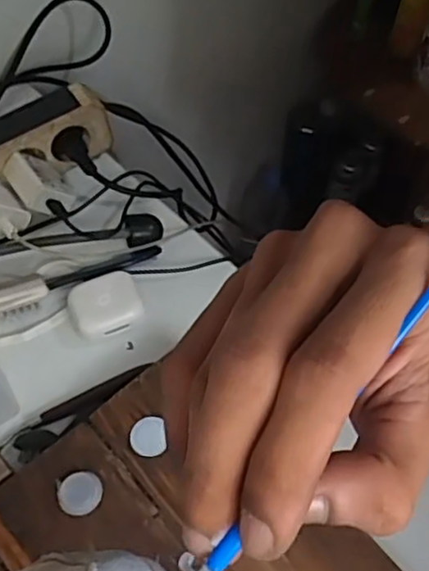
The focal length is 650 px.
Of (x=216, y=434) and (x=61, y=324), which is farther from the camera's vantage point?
(x=61, y=324)

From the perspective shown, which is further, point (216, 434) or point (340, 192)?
point (340, 192)

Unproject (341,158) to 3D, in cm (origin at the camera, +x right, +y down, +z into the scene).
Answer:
(23.1, -23.1, 116.0)

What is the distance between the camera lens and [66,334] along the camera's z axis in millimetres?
543

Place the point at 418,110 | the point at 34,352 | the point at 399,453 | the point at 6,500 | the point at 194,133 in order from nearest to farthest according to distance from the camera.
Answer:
the point at 399,453 → the point at 6,500 → the point at 34,352 → the point at 418,110 → the point at 194,133

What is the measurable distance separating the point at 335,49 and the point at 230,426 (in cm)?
93.7

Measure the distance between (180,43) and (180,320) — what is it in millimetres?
581

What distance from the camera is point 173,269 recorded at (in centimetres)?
56.3

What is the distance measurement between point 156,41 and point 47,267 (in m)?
0.535

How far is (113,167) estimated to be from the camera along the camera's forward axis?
2.037 feet

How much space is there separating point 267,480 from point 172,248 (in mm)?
427

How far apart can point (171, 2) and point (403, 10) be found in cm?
33.1

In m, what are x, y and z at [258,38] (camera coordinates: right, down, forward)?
(0.070, -0.383, 1.002)

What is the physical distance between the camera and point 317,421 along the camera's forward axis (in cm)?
15.4

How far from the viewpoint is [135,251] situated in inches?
22.01

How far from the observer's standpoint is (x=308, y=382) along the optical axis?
0.505 feet

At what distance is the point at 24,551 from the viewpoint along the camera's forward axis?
0.422m

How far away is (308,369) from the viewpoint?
6.09 inches

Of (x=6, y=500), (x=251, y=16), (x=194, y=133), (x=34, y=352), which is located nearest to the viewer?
(x=6, y=500)

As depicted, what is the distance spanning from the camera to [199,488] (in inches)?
6.53

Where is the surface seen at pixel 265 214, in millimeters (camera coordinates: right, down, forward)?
(104, -144, 1309)
